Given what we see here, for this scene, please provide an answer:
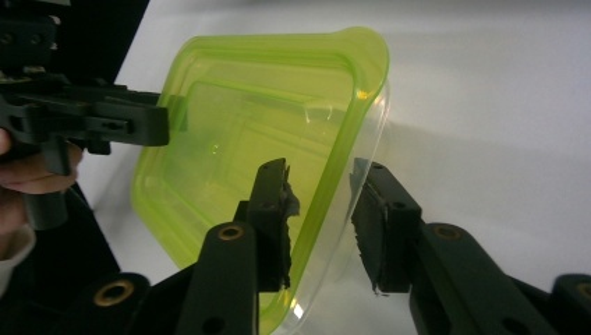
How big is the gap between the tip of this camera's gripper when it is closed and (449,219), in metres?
0.05

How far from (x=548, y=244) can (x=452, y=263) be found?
0.06m

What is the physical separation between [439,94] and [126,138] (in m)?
0.17

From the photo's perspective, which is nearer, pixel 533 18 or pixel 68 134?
pixel 533 18

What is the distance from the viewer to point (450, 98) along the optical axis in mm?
128

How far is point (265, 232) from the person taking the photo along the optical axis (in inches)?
2.83

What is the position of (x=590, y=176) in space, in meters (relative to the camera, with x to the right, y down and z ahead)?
(0.093, 0.003, 0.095)

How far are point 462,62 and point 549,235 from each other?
0.244 feet

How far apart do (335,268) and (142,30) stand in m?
0.42

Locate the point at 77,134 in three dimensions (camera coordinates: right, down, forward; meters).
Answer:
(-0.125, -0.019, 0.172)

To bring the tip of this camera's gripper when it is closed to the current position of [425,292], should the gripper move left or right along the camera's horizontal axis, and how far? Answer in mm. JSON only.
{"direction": "right", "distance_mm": 20}

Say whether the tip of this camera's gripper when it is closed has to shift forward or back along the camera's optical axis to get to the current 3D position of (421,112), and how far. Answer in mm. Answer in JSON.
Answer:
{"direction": "forward", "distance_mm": 22}

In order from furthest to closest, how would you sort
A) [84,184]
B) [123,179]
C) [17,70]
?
1. [84,184]
2. [123,179]
3. [17,70]

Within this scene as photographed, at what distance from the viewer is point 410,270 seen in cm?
7.3

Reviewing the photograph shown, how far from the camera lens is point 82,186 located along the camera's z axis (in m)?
0.40

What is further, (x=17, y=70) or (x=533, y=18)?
(x=17, y=70)

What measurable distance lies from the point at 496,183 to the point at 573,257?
30 millimetres

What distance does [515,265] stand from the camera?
0.10 metres

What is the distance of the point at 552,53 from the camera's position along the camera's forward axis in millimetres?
108

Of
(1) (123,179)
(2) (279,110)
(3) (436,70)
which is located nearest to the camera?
(3) (436,70)

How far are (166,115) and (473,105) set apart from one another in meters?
0.16

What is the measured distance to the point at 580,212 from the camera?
0.09 meters

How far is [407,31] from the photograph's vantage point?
5.85 inches

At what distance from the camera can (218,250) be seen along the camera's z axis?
0.206 ft

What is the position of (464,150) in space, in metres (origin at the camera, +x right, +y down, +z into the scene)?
(0.067, -0.007, 0.119)

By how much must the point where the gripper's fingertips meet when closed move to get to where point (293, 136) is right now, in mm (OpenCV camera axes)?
(-10, -23, 45)
